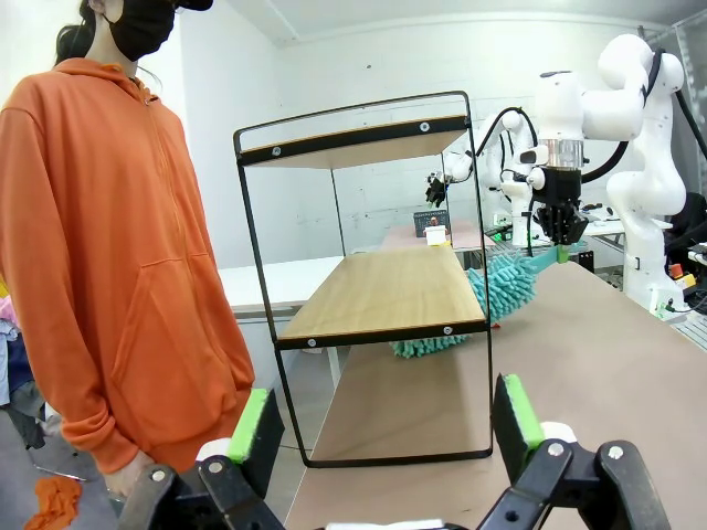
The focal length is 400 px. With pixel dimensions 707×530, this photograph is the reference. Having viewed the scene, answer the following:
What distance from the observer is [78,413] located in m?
0.41

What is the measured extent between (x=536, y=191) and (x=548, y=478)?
0.64m

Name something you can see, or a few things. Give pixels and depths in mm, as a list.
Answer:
- person (112,253): 471 mm

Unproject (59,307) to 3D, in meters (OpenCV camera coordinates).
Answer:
(-0.375, 0.028, 0.394)

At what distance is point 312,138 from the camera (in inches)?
12.79

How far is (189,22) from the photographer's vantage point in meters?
1.76

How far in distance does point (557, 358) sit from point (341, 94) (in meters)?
3.40

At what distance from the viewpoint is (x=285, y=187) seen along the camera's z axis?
3300 millimetres

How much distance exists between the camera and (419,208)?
356.2cm

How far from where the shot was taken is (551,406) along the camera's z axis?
0.44 meters

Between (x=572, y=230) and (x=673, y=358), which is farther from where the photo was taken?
(x=572, y=230)

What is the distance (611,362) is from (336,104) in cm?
343.2

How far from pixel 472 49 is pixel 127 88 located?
11.612 feet

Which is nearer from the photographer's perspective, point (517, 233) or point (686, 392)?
point (686, 392)

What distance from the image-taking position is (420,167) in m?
3.48

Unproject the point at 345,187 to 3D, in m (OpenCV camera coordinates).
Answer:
(-0.153, -0.902, 3.581)

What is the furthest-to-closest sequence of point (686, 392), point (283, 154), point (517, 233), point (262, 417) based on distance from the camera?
point (517, 233)
point (686, 392)
point (283, 154)
point (262, 417)

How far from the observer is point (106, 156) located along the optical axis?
457mm
